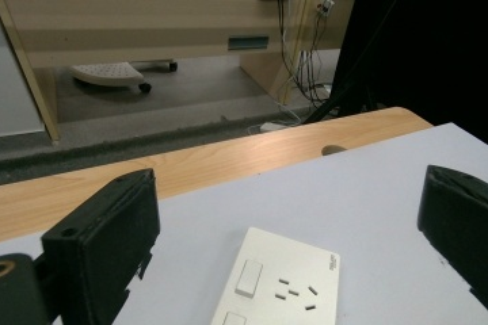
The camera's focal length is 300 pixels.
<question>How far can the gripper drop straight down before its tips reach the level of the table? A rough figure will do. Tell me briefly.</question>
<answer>The tips are 16 cm up.</answer>
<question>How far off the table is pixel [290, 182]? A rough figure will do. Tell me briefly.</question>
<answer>Its height is 0 cm.</answer>
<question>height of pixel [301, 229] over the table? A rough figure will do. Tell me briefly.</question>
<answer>Its height is 0 cm.</answer>
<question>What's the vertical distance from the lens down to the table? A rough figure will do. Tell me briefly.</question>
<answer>It's 24 cm up.</answer>
